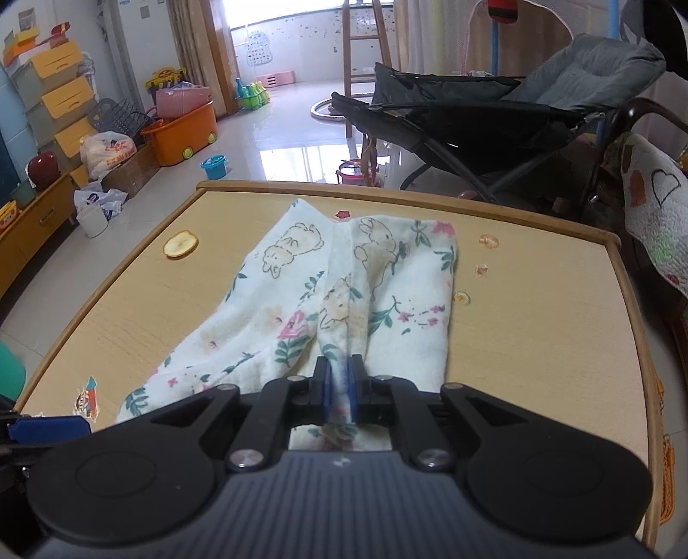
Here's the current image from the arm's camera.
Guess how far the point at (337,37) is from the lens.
306.0cm
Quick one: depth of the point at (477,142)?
57.7cm
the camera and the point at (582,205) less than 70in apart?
yep
